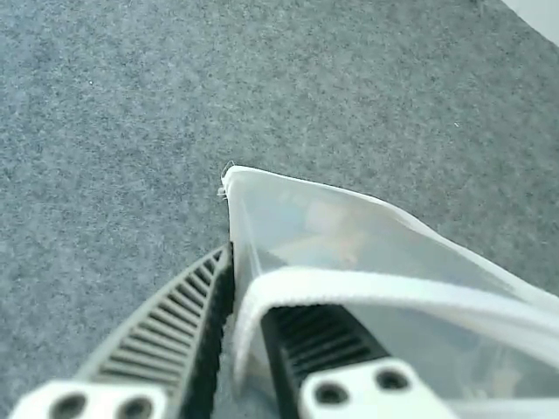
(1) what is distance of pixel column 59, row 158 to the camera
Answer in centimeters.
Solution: approx. 26.8 cm
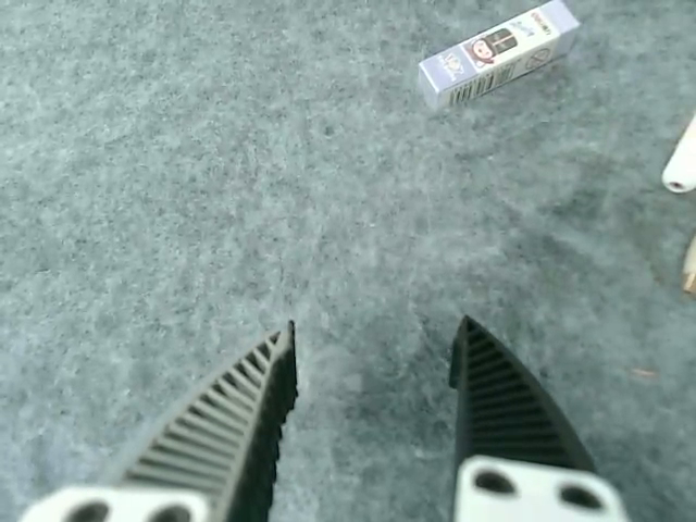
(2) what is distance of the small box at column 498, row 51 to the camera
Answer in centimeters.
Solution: approx. 19.3 cm
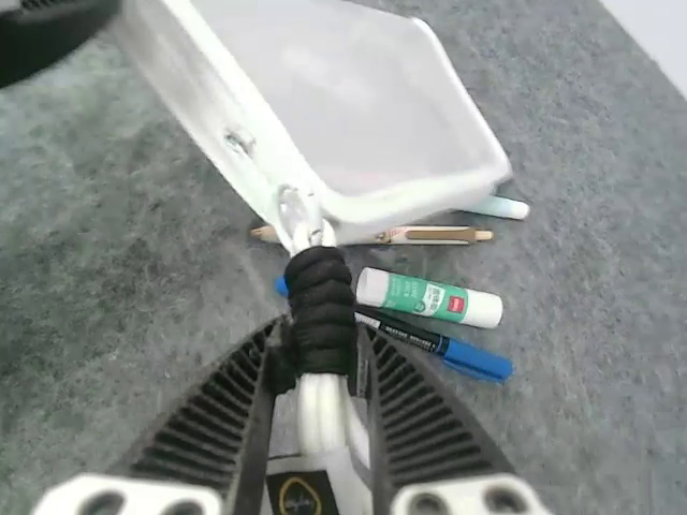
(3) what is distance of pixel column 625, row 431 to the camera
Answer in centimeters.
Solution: approx. 29.3 cm
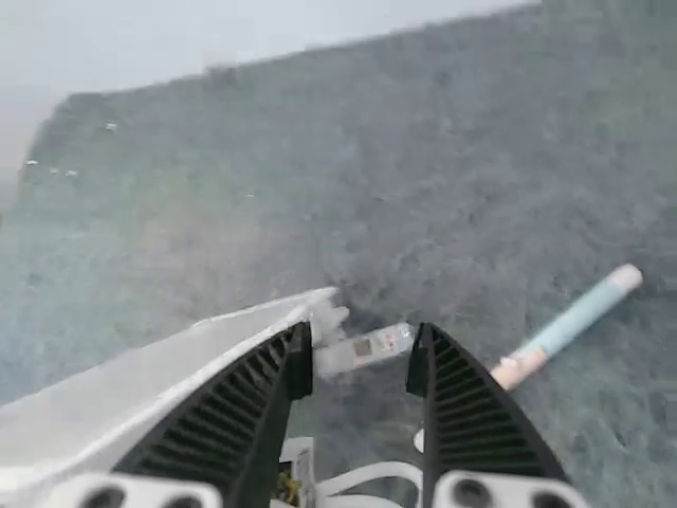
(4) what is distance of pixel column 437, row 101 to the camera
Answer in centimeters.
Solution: approx. 36.1 cm
